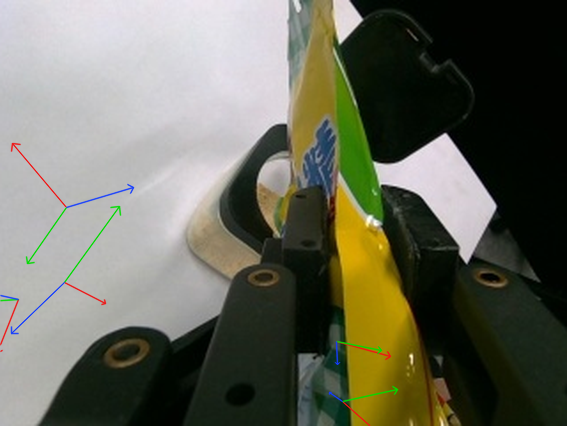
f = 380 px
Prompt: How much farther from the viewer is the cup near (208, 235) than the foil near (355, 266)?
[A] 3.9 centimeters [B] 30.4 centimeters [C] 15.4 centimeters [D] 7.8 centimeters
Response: C

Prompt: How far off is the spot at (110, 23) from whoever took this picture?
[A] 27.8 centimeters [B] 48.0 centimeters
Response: A

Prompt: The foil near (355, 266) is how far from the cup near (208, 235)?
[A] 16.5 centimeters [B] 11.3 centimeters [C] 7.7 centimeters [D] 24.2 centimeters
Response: A

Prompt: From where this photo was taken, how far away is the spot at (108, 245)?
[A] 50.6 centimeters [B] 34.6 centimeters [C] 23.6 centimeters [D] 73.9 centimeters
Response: C

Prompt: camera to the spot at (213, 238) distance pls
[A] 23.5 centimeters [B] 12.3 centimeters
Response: A

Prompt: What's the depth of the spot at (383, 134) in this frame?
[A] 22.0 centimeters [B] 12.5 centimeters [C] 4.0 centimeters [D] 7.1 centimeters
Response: A

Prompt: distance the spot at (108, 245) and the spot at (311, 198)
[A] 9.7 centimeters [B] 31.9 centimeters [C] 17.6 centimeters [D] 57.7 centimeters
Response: C

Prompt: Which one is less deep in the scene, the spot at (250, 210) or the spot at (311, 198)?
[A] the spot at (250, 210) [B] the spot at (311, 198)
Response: B

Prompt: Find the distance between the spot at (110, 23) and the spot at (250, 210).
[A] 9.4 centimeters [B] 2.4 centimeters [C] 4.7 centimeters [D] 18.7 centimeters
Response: D

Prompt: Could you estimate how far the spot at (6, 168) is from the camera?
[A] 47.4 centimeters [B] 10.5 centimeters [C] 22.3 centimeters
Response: C

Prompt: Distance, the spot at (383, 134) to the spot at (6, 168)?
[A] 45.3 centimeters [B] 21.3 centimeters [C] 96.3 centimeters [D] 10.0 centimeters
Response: B

